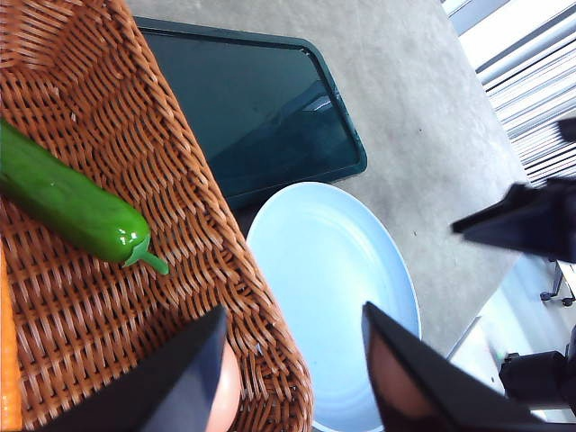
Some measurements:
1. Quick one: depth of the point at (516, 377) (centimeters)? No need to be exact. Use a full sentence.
The distance between the lens and the point at (516, 377) is 48 cm.
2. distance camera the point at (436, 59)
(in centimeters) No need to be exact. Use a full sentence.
The camera is separated from the point at (436, 59) by 76 cm.
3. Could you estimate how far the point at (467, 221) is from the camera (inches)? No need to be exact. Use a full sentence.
The point at (467, 221) lies at roughly 12 in from the camera.
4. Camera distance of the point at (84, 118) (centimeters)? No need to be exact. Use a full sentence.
The point at (84, 118) lies at roughly 25 cm from the camera.
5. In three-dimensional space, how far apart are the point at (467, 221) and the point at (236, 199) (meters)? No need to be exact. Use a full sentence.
A string stretched from the point at (467, 221) to the point at (236, 199) would measure 0.18 m.
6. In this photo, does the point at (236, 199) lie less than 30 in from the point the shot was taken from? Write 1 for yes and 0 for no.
1
